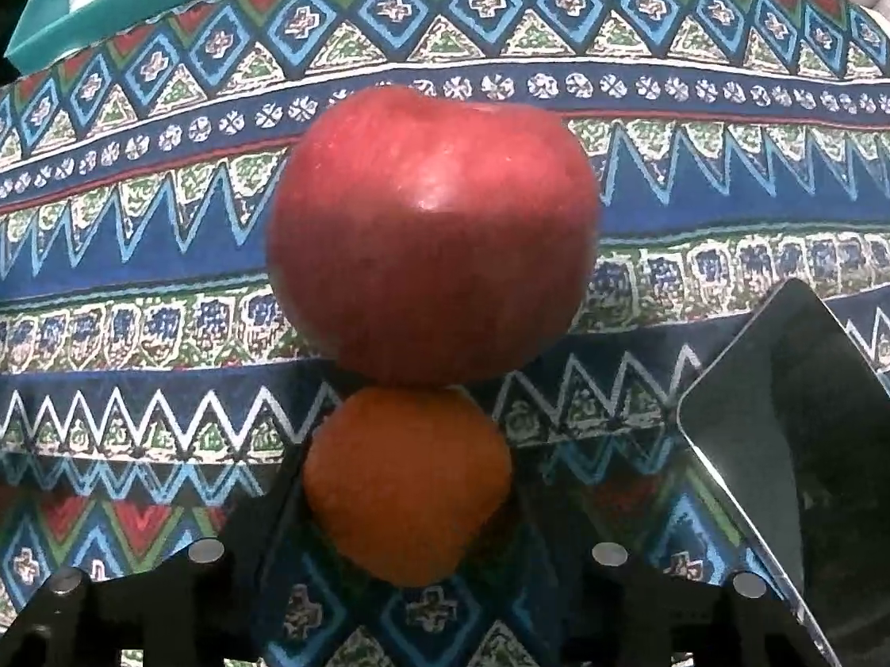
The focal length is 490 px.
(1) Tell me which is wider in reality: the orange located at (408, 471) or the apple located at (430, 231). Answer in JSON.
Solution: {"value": "apple"}
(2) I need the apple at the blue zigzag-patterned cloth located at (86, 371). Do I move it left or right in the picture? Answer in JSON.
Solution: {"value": "left"}
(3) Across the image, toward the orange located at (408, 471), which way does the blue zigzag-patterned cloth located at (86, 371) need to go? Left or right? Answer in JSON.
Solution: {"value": "right"}
